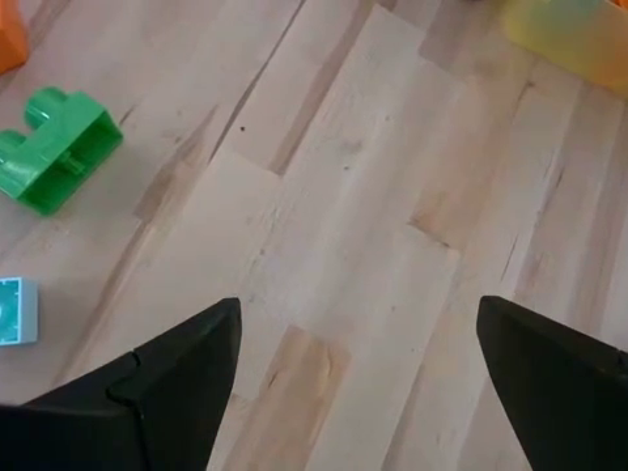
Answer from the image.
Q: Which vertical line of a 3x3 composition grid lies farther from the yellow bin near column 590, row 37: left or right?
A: left
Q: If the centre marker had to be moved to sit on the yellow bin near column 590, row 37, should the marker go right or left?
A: right
